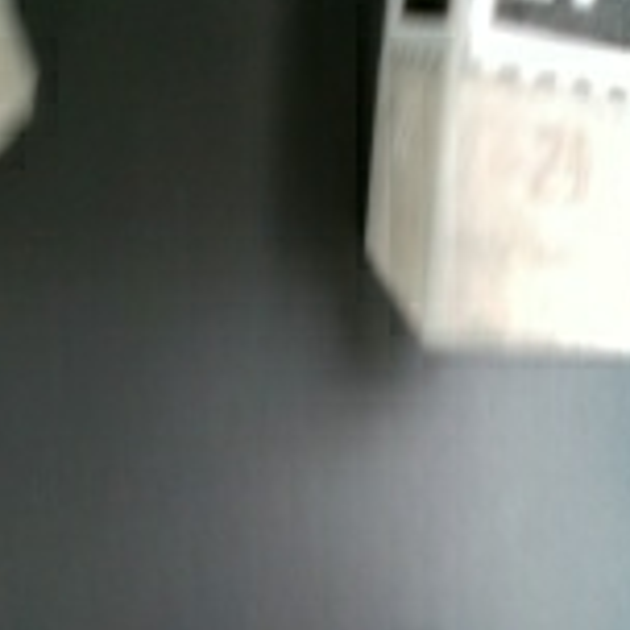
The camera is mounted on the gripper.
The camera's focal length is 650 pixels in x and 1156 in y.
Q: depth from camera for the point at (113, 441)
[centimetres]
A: 10.8
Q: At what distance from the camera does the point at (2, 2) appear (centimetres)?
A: 9.5
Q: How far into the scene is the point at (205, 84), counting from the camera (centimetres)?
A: 10.2
